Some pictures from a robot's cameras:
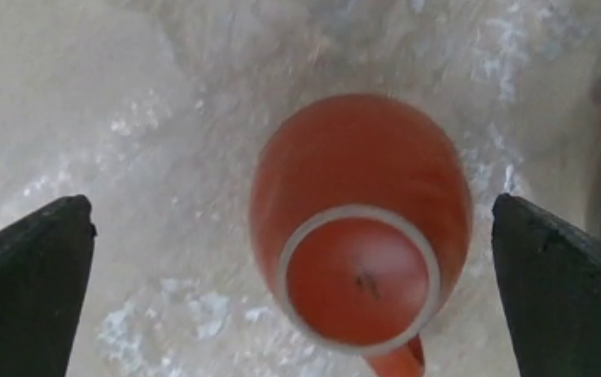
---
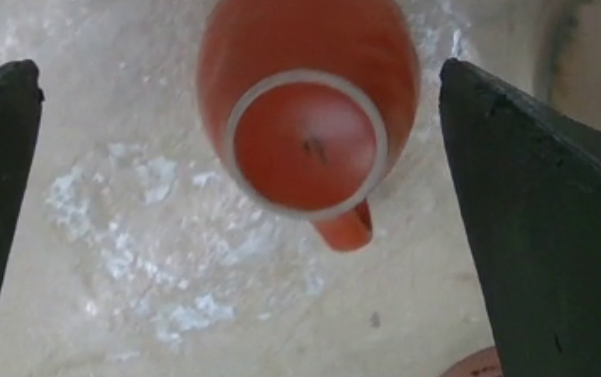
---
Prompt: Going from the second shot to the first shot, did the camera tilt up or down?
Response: Up.

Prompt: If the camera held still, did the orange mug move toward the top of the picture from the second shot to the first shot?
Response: No.

